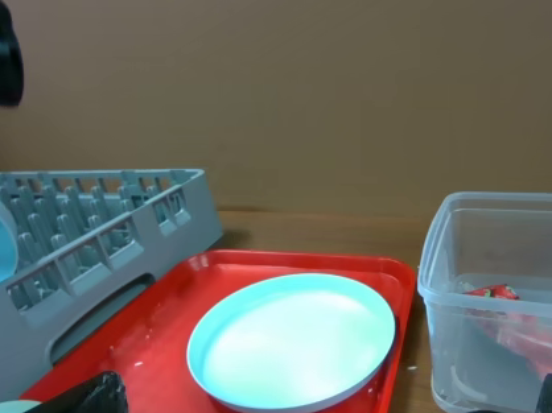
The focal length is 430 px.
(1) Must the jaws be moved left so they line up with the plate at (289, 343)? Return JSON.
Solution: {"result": true}
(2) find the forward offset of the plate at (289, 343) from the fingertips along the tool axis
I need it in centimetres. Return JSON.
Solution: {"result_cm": 24.5}
